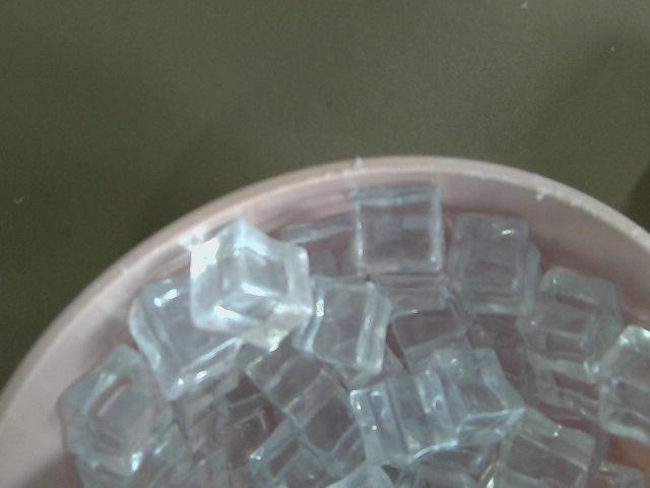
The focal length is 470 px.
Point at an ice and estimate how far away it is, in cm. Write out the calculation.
Pixel: (250, 280)
Opposite edges: (190, 265), (311, 300)
Span in pixels = √((311 − 190)² + (300 − 265)²) = 126 px
Physical span ≈ 3.2 cm
Depth = focal length × physical span / span in pixels = 470 × 3.2 / 126 = 11.9 cm
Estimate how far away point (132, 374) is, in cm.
12.8
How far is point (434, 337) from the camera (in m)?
0.143
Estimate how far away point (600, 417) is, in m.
0.137
